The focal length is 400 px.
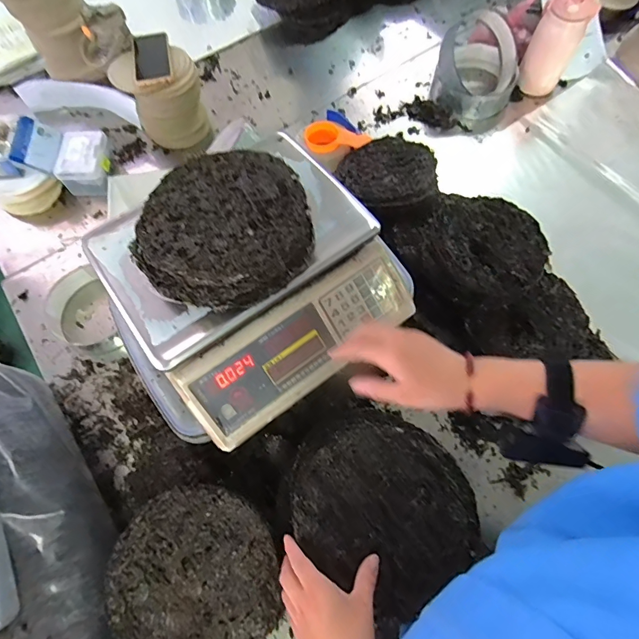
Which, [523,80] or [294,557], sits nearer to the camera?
[294,557]

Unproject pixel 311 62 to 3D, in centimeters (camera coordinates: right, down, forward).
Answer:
(-2.3, -68.9, 106.4)

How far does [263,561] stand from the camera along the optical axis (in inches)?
18.35

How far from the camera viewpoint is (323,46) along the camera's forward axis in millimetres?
1092

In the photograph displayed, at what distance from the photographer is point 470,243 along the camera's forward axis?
689 millimetres

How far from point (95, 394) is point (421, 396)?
614 mm

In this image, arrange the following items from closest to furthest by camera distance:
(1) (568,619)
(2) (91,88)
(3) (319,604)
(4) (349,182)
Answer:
(1) (568,619)
(3) (319,604)
(4) (349,182)
(2) (91,88)

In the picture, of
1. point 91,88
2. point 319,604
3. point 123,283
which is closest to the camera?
point 319,604

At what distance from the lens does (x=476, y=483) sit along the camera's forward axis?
2.129ft

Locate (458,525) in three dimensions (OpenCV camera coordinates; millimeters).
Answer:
(161, 239, 463)

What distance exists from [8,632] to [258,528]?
0.965 feet

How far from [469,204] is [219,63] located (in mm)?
802

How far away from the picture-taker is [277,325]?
0.505 metres

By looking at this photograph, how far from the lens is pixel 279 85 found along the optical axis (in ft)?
3.339

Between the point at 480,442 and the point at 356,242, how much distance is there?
41.3 centimetres

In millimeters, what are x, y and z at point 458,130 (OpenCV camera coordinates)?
(334, -454, 956)

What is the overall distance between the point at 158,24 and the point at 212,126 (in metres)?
0.552

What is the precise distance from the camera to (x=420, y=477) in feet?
1.594

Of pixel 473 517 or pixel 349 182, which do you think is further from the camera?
pixel 349 182

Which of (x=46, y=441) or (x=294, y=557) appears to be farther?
(x=46, y=441)

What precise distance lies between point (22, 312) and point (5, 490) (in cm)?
40.3

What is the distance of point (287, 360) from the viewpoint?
0.514 metres

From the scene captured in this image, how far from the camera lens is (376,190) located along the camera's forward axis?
764mm
